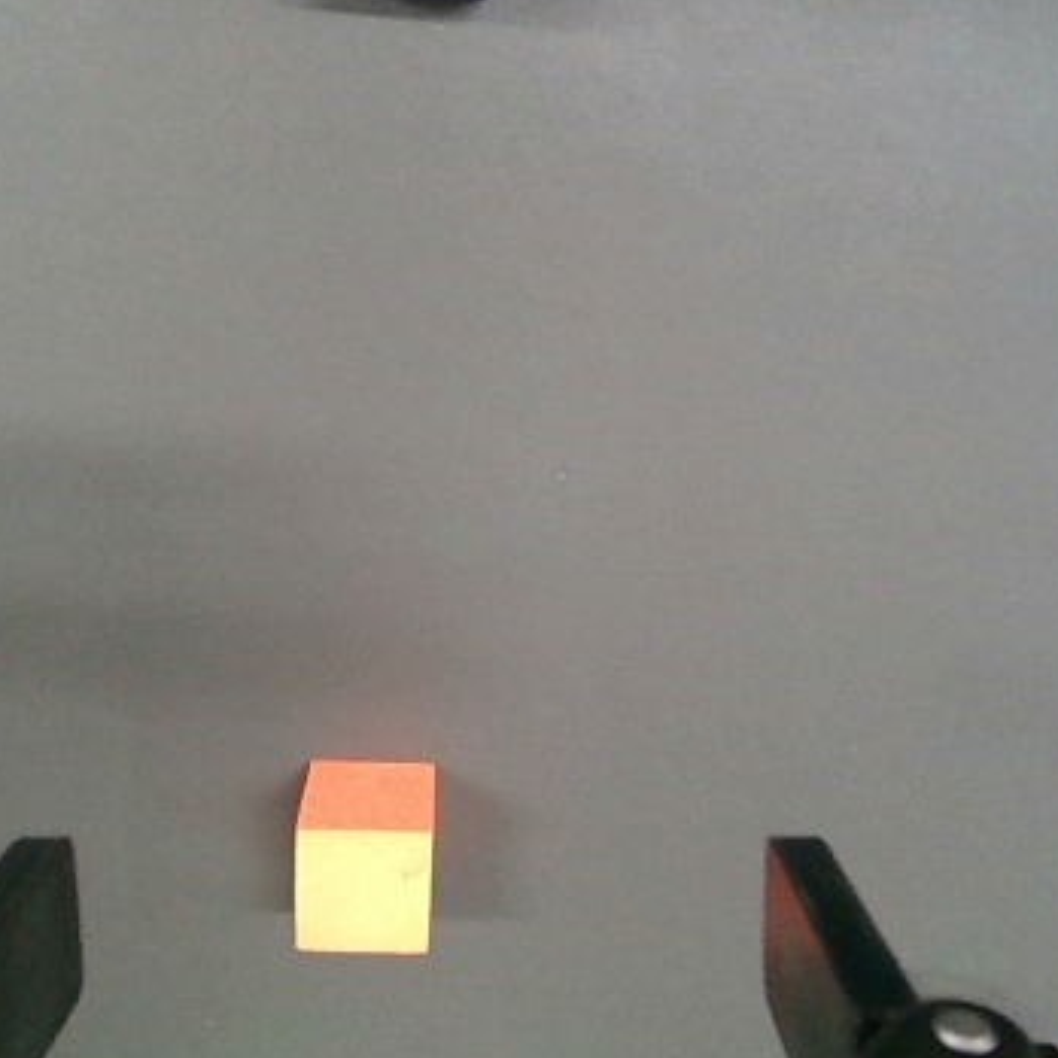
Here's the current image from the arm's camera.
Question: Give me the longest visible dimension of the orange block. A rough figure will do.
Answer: 9 cm

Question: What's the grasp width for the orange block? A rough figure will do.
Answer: 6 cm

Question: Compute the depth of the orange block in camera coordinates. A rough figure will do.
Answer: 52 cm

